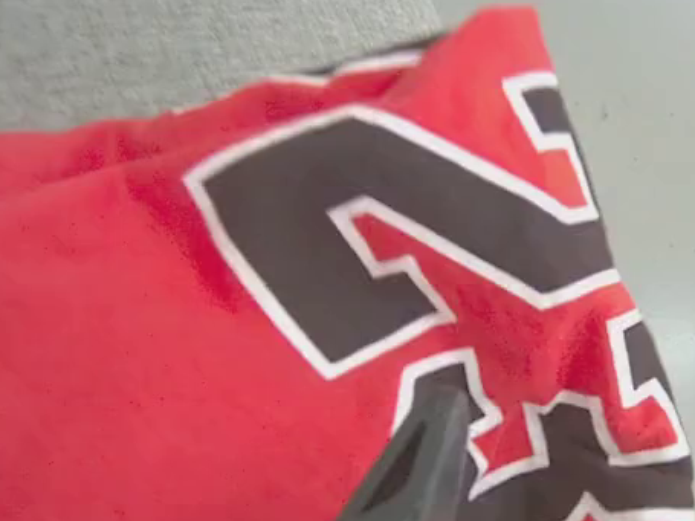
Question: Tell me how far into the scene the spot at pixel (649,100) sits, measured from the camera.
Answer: 44.2 centimetres

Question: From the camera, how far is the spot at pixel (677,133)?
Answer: 44.2 centimetres

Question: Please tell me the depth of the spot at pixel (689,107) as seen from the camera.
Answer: 45.0 centimetres

